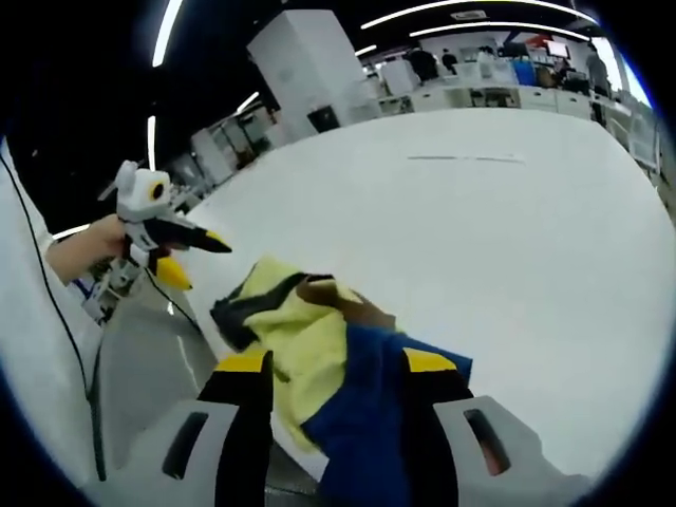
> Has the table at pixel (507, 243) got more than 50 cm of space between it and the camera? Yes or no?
no
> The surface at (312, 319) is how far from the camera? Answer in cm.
22.8 cm
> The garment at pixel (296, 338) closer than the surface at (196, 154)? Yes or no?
yes
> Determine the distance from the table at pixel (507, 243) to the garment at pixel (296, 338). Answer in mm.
264 mm
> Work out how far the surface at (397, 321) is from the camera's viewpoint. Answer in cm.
21.1 cm
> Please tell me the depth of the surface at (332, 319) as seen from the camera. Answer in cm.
21.7 cm
